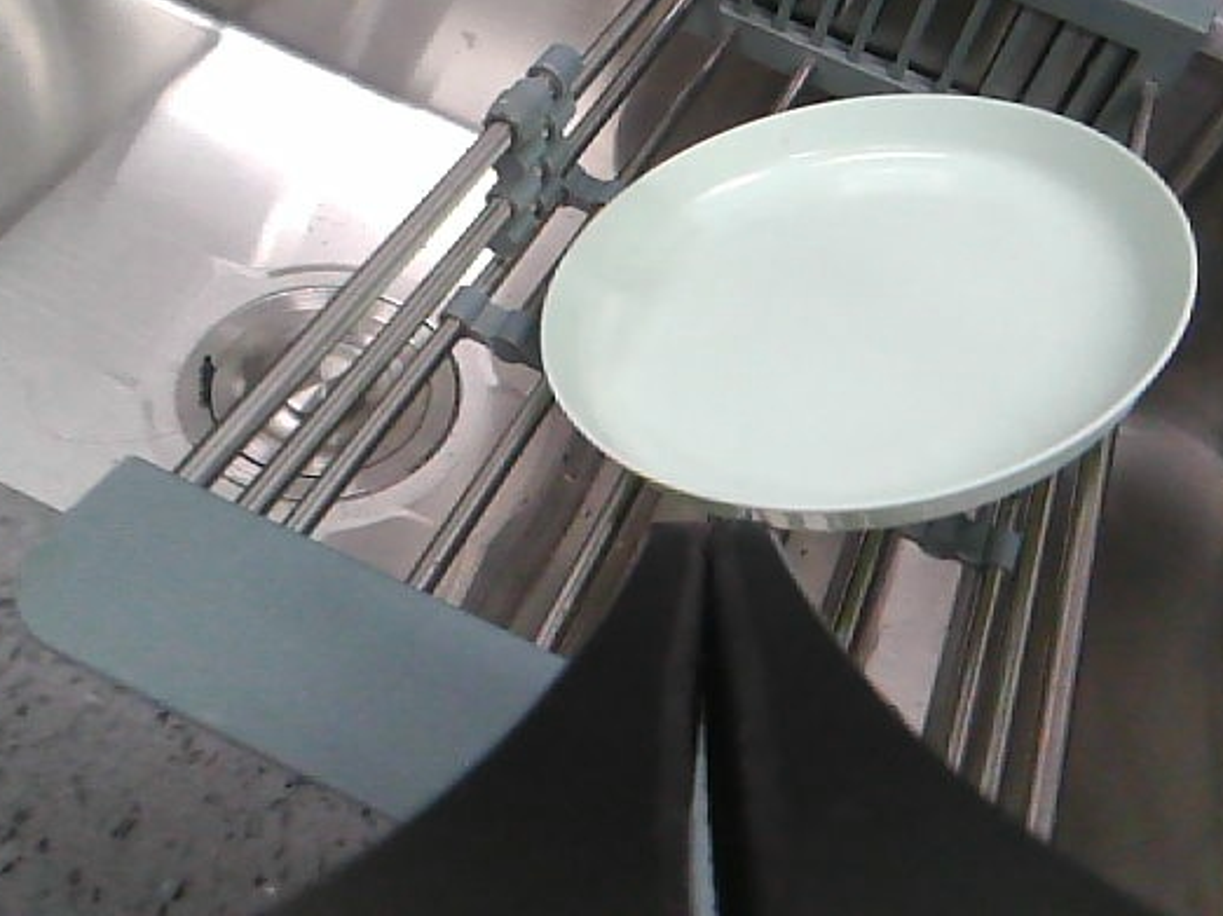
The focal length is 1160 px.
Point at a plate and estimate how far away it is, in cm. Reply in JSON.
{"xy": [872, 308], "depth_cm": 35.4}
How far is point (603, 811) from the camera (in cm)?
6.8
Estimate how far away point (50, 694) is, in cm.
19.3
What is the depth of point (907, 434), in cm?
31.0
